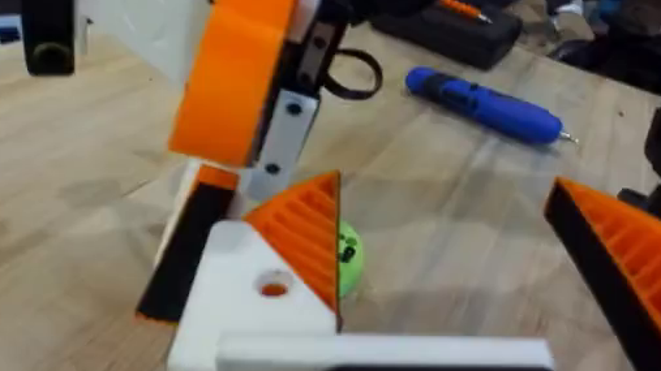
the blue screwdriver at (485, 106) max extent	23.5 cm
